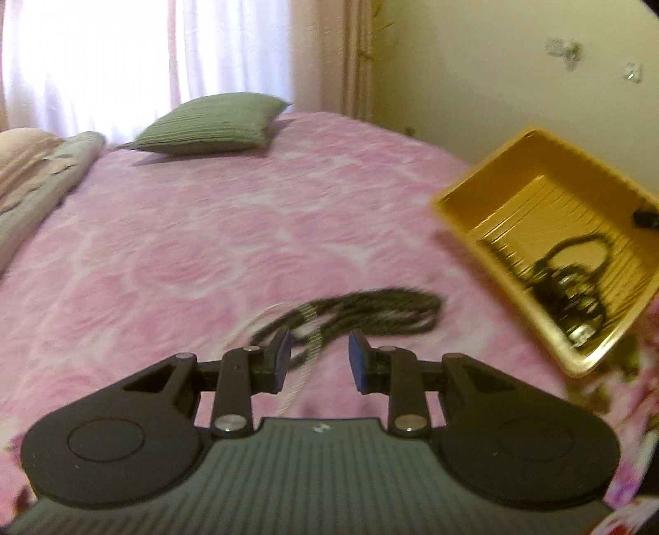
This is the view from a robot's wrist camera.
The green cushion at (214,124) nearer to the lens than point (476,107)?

yes

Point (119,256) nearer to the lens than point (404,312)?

no

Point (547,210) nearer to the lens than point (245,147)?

yes

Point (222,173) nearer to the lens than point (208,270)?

no

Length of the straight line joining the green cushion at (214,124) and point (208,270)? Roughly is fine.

About 560mm.

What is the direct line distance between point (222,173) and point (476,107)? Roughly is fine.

Around 1453mm.

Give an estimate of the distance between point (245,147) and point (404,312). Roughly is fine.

roughly 660mm

